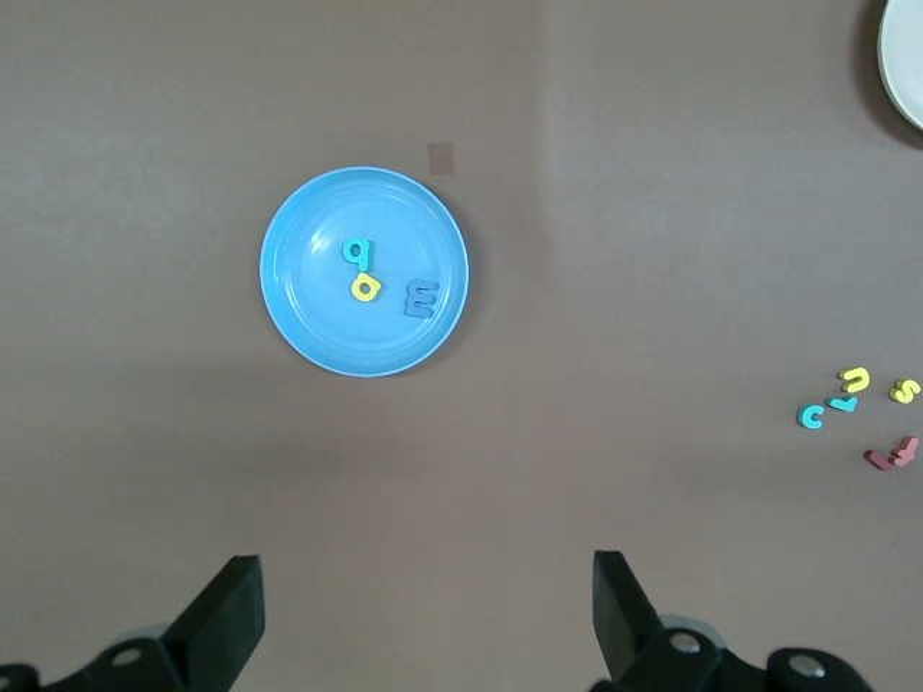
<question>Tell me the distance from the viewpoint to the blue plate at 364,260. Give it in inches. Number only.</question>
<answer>21.3</answer>
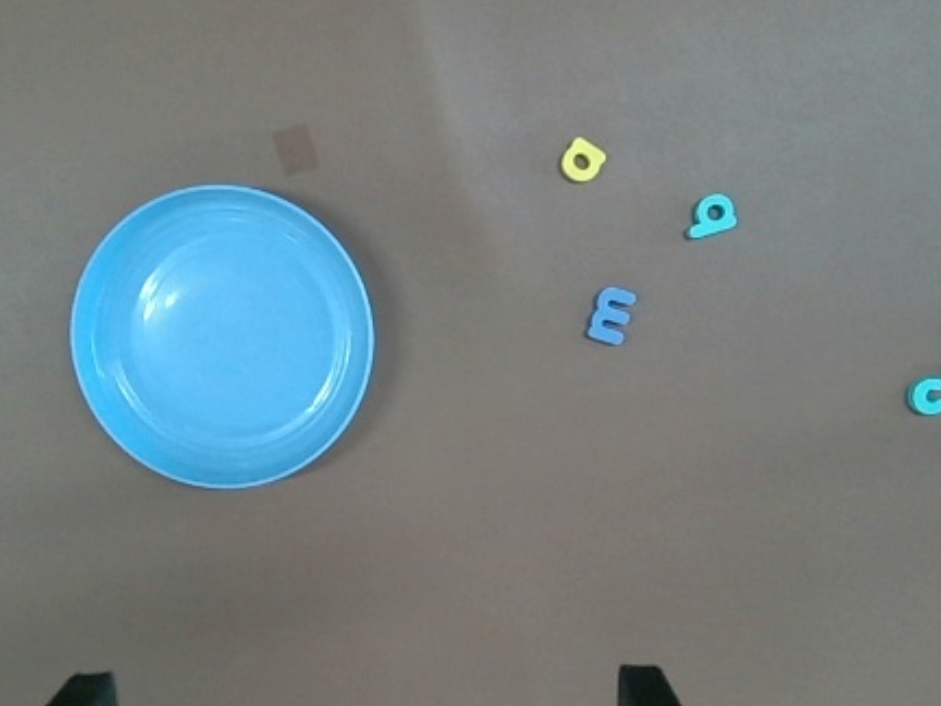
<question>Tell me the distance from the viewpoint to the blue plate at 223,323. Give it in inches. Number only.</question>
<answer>22.3</answer>
